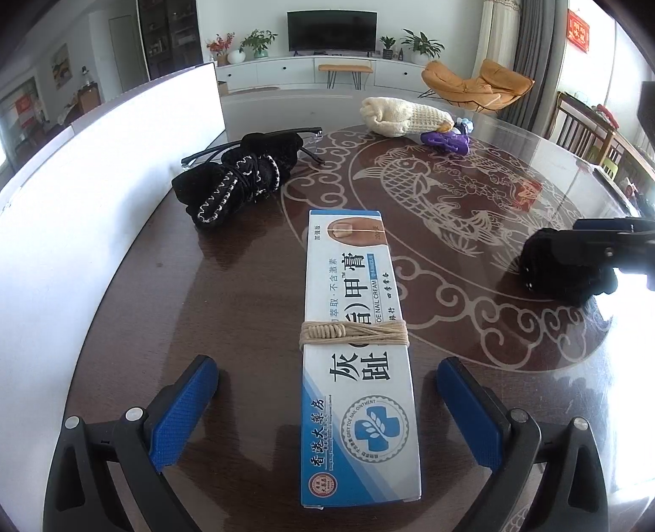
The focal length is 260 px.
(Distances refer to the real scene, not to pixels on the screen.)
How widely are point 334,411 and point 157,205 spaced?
21.6 centimetres

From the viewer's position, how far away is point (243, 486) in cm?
7.5

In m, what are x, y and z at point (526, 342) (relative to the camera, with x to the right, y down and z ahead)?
(0.118, 0.042, 0.116)

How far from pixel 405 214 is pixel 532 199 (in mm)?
173

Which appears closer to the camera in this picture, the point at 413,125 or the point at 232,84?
the point at 413,125

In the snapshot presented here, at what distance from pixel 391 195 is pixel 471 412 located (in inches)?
6.40

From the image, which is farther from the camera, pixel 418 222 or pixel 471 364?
pixel 418 222

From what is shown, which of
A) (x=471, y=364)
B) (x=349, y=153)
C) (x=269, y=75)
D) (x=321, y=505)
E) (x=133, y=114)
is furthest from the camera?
(x=269, y=75)

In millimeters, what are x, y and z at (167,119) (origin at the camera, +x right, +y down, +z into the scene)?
(-144, -136, 177)

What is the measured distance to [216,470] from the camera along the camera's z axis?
3.10 inches

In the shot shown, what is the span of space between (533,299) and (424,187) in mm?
126

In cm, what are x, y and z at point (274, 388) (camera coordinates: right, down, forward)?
(-2.4, 5.4, 10.5)

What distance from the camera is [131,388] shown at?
0.098m

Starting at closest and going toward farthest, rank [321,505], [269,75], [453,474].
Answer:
1. [321,505]
2. [453,474]
3. [269,75]

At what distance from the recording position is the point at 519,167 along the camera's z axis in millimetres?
264

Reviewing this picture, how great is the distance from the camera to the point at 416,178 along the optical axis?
21.3cm

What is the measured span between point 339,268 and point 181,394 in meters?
0.084

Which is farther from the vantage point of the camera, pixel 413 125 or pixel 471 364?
pixel 413 125

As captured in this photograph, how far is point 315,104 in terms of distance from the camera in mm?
359

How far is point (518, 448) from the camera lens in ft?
0.142

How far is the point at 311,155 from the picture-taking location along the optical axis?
0.723 ft

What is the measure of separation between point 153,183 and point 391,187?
0.658ft

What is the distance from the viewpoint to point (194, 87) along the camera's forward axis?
203 mm
